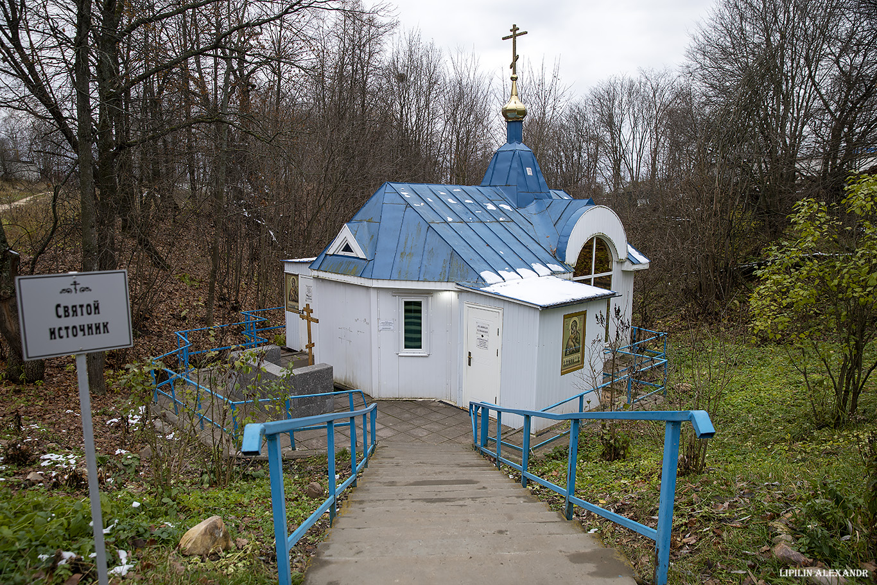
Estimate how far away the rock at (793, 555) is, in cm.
343.2
